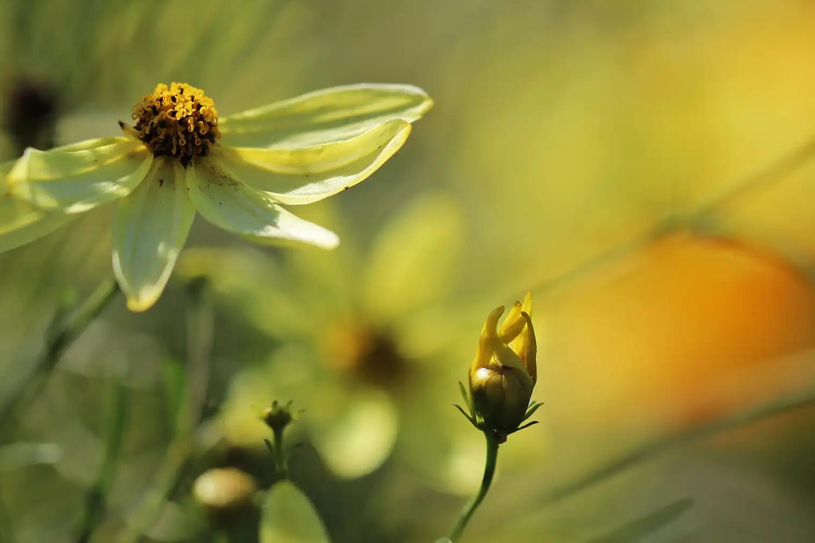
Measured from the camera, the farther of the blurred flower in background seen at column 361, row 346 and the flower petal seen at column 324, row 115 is the blurred flower in background.
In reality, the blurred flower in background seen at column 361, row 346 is 3.8 cm wide.
